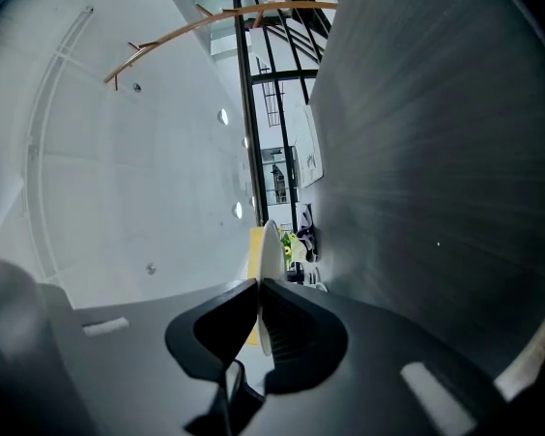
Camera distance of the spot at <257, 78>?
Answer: 29.1in
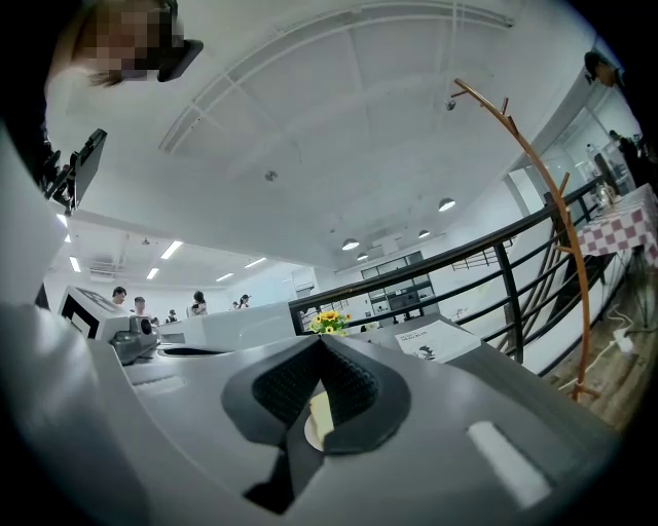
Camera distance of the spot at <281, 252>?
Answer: 146.7in
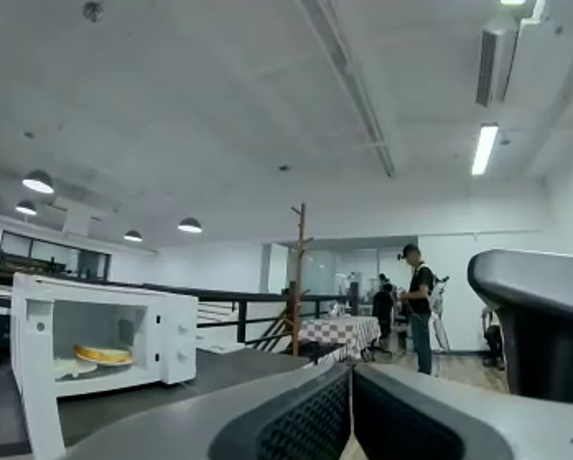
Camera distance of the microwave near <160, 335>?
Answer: 25.4in
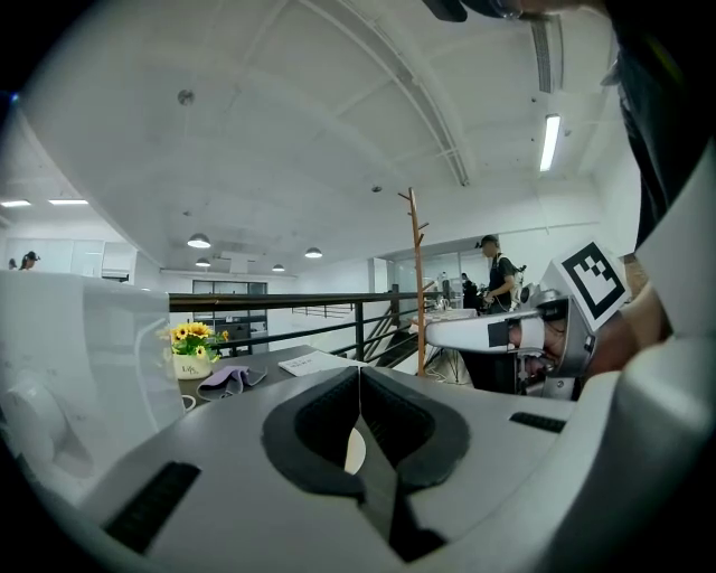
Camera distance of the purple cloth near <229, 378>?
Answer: 13.9in
